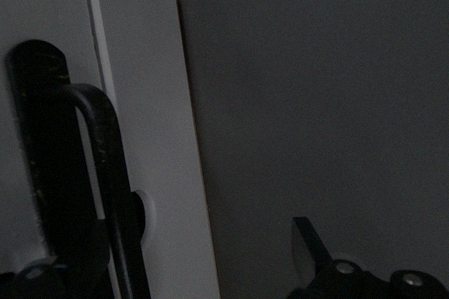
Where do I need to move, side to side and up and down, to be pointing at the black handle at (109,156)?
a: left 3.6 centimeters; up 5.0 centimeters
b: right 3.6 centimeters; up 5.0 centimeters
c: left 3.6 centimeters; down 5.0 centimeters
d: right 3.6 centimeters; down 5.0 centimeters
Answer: a
